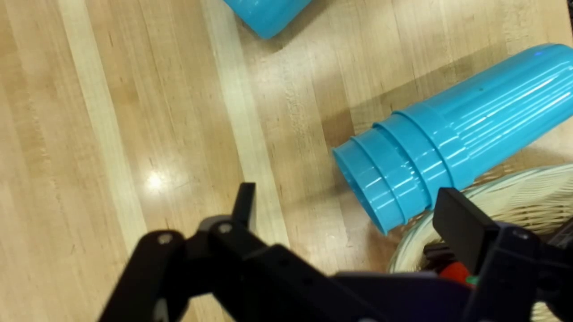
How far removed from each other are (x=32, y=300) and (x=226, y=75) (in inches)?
12.17

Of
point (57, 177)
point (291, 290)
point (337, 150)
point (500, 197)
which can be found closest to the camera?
point (291, 290)

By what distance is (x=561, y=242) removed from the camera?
246mm

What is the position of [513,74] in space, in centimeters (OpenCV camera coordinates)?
(15.5, -5.9, 22.5)

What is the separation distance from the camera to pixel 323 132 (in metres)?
0.29

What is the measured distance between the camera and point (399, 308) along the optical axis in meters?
0.08

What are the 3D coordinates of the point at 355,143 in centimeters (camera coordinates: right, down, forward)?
(4.8, -1.2, 23.3)

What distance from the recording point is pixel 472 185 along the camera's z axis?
0.921 ft

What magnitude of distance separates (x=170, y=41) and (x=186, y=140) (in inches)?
3.57

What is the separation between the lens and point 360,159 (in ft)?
0.73

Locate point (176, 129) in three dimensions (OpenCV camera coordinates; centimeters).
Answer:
(-10.3, -2.9, 30.5)

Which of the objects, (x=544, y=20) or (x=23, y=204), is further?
(x=23, y=204)

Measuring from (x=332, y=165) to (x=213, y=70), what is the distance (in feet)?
0.45

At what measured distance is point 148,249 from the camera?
3.89 inches

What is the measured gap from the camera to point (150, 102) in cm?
30.5

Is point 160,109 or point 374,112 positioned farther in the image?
point 160,109

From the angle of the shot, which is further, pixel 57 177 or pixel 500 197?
pixel 57 177

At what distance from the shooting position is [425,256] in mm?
272

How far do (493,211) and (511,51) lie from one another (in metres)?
0.13

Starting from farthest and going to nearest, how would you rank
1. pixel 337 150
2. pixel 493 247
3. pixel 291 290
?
pixel 337 150 > pixel 493 247 > pixel 291 290

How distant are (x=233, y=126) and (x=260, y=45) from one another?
0.08m

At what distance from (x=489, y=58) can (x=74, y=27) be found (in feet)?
1.21

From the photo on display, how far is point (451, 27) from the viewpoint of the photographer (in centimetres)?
26.8
